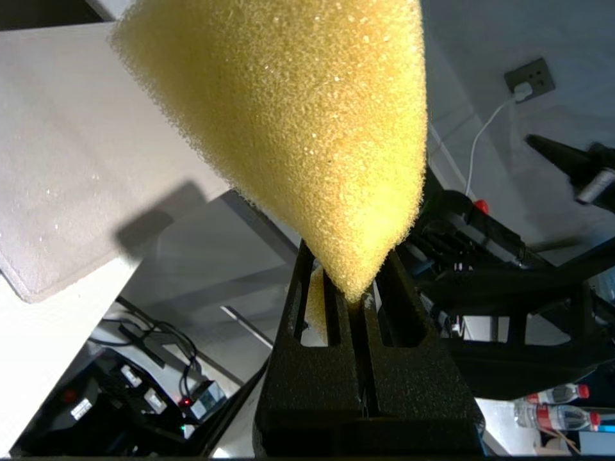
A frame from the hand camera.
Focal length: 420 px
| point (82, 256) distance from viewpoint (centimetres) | 42.6 |
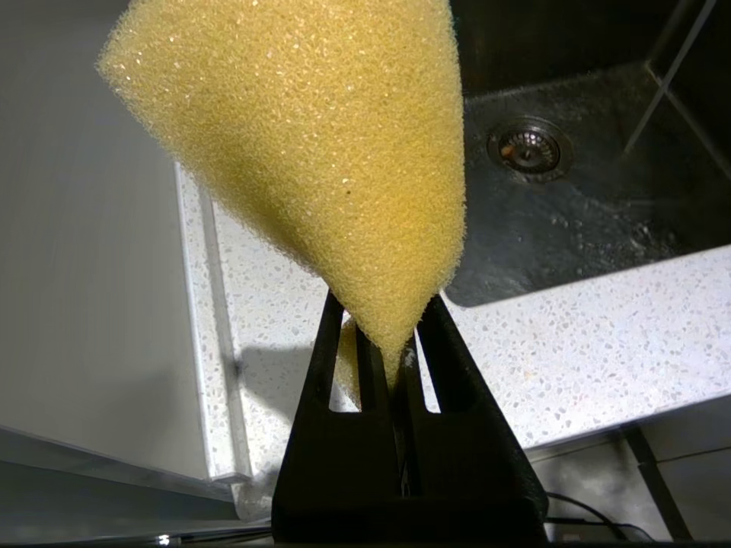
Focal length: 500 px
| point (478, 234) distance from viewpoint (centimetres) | 63.6 |
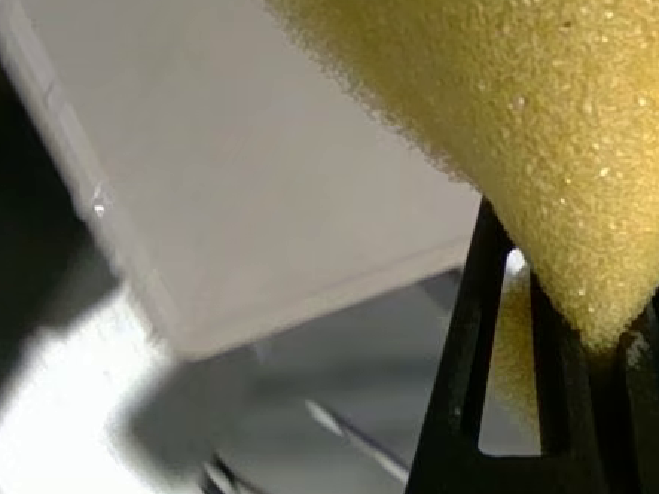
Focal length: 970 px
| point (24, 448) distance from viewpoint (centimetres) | 40.9 |
